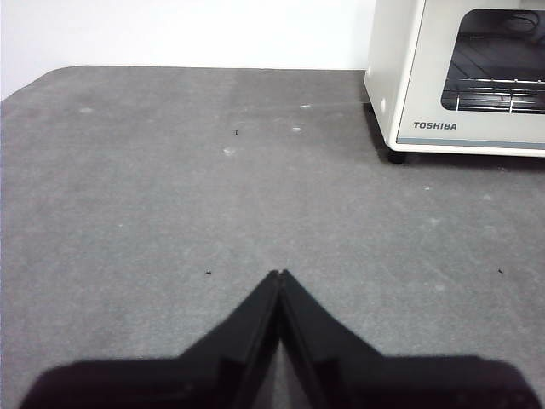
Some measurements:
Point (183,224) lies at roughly 32.7 centimetres from the camera.
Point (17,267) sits 28.2 centimetres from the camera.
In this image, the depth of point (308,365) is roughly 7.7 centimetres.
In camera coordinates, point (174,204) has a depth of 35.1 centimetres.
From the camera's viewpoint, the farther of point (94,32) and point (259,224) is point (94,32).
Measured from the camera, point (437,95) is 35.9 centimetres away.
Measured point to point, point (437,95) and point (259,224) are 20.4 centimetres apart.
